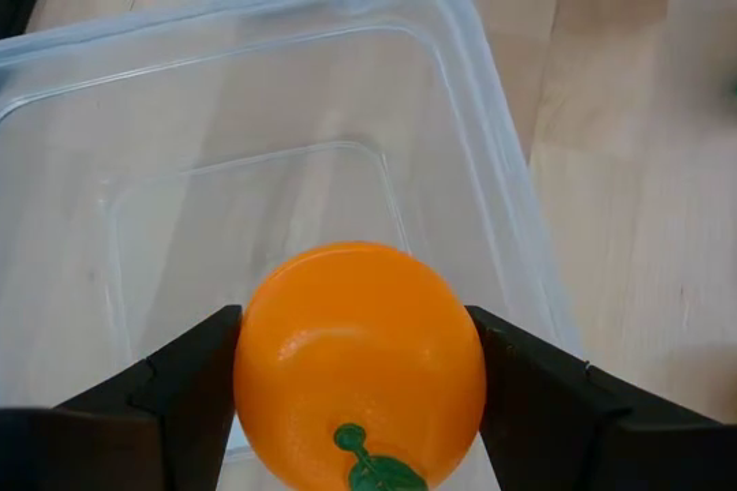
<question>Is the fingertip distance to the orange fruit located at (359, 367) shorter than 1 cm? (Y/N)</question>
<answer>N</answer>
